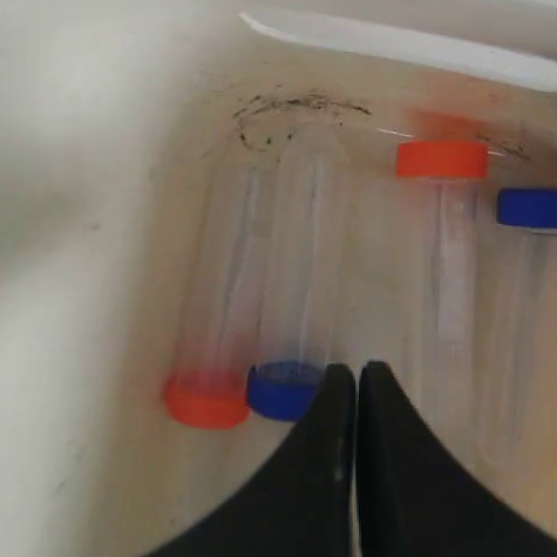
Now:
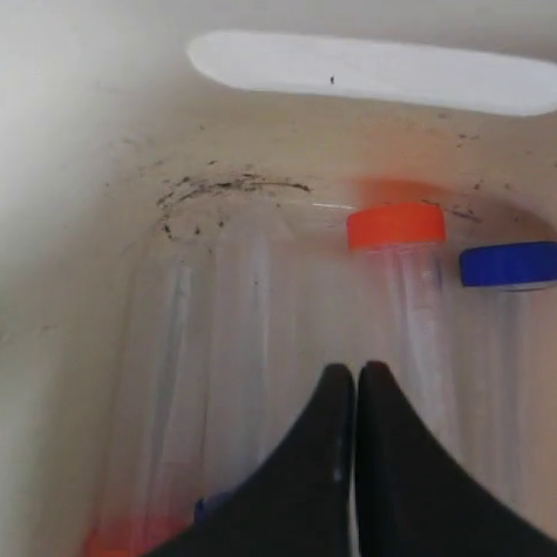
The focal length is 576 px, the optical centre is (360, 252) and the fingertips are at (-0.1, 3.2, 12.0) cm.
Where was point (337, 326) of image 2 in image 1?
[379, 241]
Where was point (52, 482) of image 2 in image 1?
[140, 332]
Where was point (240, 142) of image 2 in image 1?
[301, 75]
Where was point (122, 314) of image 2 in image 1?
[202, 206]
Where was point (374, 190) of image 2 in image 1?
[429, 121]
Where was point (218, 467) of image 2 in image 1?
[270, 344]
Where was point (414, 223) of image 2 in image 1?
[456, 160]
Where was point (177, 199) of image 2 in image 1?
[251, 113]
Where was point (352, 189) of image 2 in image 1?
[408, 117]
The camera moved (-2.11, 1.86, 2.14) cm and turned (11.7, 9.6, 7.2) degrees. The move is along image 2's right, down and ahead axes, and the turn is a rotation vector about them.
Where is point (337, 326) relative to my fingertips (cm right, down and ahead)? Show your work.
Match in image 1: (379, 241)
Lens distortion: small
With the camera's turn undone = (379, 241) rotated by (-11.7, -9.6, -7.2) degrees = (287, 364)
Parallax in x = 287 - 337 = -50 px
Pixels from centre = 287 - 360 = -73 px
Depth = (focal length * move right - pixels from centre * move ahead) / parallax = (576 * (-2.11) - (-73) * 2.14) / (-50) = (-1215.36 - (-156.22)) / (-50) = -1059.14 / (-50) = 21.2 cm
Right of the camera = (x - centre x) * depth / focal length = (337 - 360) * 21.2 / 576 = -0.8 cm
Down from the camera = (y - centre y) * depth / focal length = (326 - 252) * 21.2 / 576 = 2.7 cm
Offset = (right, down, depth) - fingertips = (-0.8, 2.7, 21.2) - (-0.1, 3.2, 12.0) = (-0.7, -0.5, 9.2) cm
Between the fingers? no
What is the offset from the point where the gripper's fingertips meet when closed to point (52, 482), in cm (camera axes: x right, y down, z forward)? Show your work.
Match in image 1: (140, 332)
Lens distortion: small
With the camera's turn undone = (140, 332) rotated by (-11.7, -9.6, -7.2) degrees = (25, 508)
Parallax in x = 25 - 52 = -27 px
Pixels from centre = 25 - 360 = -335 px
Depth = (focal length * move right - pixels from centre * move ahead) / parallax = (576 * (-2.11) - (-335) * 2.14) / (-27) = (-1215.36 - (-716.9)) / (-27) = -498.46 / (-27) = 18.5 cm
Right of the camera: about -9.7 cm
Down from the camera: about 7.3 cm
Offset = (right, down, depth) - fingertips = (-9.7, 7.3, 18.5) - (-0.1, 3.2, 12.0) = (-9.6, 4.1, 6.5) cm
Between the fingers? no
